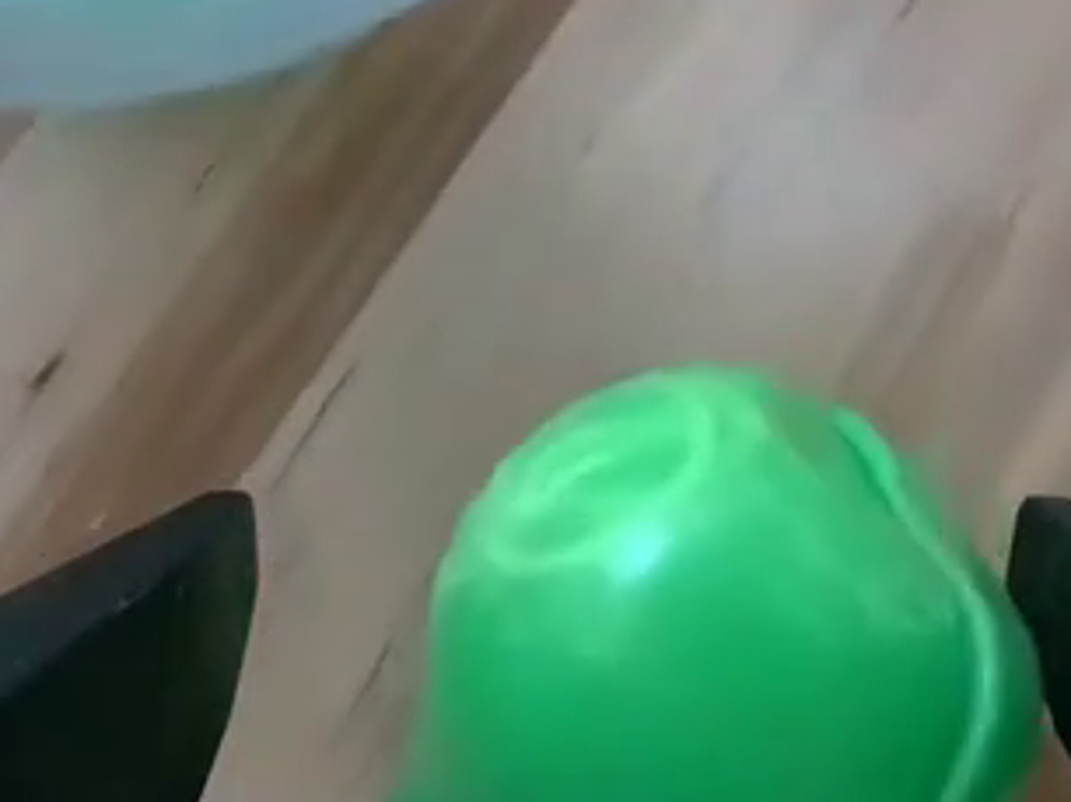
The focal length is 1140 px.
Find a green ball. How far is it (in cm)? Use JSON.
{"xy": [726, 744], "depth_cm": 8.5}
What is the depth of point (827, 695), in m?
0.086
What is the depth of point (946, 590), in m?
0.094
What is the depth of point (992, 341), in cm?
12.8
